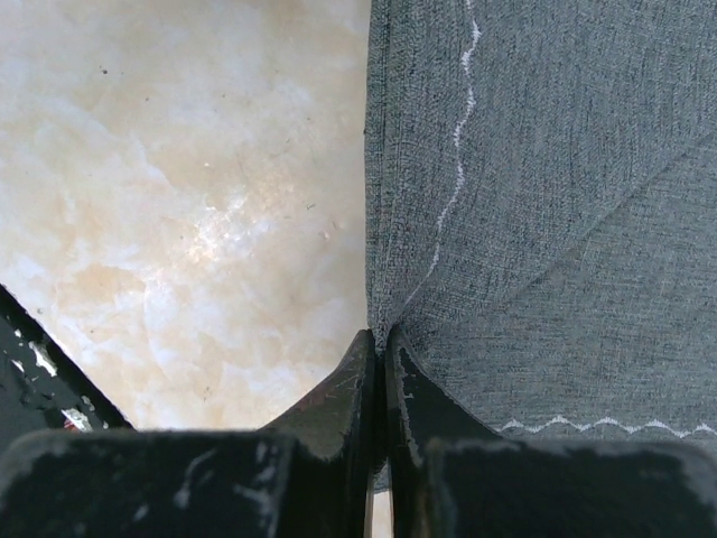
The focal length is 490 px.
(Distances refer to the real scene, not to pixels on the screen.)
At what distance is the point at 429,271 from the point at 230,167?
8.3 centimetres

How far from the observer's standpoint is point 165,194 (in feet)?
0.60

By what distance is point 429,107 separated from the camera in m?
0.17

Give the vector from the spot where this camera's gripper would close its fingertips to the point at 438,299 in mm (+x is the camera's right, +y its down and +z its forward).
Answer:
(23, -10, 35)

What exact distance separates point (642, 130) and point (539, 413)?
4.65 inches

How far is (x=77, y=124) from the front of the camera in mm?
176

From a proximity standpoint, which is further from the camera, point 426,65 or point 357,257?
point 357,257

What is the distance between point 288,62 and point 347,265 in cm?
7.6

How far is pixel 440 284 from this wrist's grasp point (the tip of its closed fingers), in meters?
0.04

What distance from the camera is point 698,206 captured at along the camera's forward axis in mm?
182

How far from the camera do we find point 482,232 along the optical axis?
17.9 cm

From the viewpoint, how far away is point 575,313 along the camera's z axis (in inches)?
7.33

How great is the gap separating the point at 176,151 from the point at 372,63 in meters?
0.08

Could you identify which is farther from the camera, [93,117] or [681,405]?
[681,405]

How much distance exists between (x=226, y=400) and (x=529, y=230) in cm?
13.6

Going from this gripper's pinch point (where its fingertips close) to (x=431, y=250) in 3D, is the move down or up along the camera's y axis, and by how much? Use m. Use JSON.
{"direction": "up", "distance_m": 0.028}

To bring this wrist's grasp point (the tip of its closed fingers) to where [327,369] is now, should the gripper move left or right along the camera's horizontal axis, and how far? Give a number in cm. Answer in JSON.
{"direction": "left", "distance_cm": 2.0}

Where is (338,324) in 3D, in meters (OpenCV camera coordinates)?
(-0.007, 0.022, 0.193)

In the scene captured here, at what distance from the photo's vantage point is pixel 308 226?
0.19 m

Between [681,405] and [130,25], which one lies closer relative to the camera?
[130,25]

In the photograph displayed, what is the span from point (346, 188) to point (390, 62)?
0.155 feet

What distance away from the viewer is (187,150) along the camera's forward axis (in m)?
0.18

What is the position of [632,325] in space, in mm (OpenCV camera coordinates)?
(112, 23, 189)

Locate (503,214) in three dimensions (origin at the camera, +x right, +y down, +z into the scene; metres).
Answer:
(0.055, -0.020, 0.178)

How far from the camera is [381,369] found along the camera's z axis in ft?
0.36
